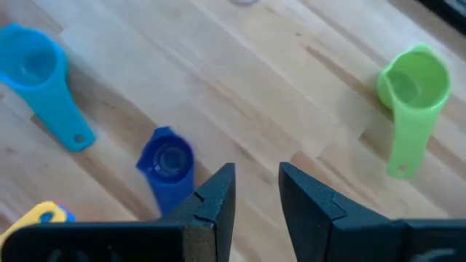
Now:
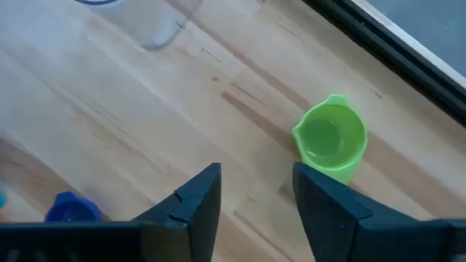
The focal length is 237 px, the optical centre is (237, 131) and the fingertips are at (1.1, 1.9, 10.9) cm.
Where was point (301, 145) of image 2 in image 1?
[390, 88]
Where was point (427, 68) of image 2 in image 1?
out of view
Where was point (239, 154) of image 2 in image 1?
[323, 103]
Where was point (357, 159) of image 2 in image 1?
[442, 103]
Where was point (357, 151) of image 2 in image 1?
[441, 95]
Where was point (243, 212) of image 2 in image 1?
[326, 157]
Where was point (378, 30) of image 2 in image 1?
out of view
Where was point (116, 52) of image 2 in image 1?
[208, 7]
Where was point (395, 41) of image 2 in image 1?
out of view
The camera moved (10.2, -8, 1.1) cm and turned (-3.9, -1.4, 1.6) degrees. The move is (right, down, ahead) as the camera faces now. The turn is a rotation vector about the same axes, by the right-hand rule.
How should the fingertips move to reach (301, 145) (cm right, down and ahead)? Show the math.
Same point in image 1: (390, 88)
Lens distortion: small
With the camera's turn undone = (390, 88) rotated by (3.9, 1.4, -1.6) degrees = (399, 66)
Parallax in x = 399 - 301 = 98 px
Pixels from centre = 399 - 237 = 162 px
Depth = (focal length · move right - pixels from centre · move ahead) / parallax = (237 · 10.2 - 162 · 1.1) / 98 = (2417.4 - 178.2) / 98 = 2239.2 / 98 = 22.8 cm
Right of the camera = (x - centre x) · depth / focal length = (301 - 237) · 22.8 / 237 = 6.2 cm
Down from the camera = (y - centre y) · depth / focal length = (145 - 131) · 22.8 / 237 = 1.3 cm
Offset = (right, down, depth) - fingertips = (6.2, 1.3, 22.8) - (1.1, 1.9, 10.9) = (5.1, -0.6, 11.9) cm
Would the fingertips close on that exact spot? no
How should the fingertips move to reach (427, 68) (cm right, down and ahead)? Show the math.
Same point in image 1: out of view, so can't triangulate
Estimated depth ≈ 24.5 cm
Right of the camera ≈ 19.9 cm
Down from the camera ≈ -6.7 cm
Offset = (right, down, depth) - fingertips = (19.9, -6.7, 24.5) - (1.1, 1.9, 10.9) = (18.8, -8.6, 13.6) cm
Would the fingertips close on that exact spot? no
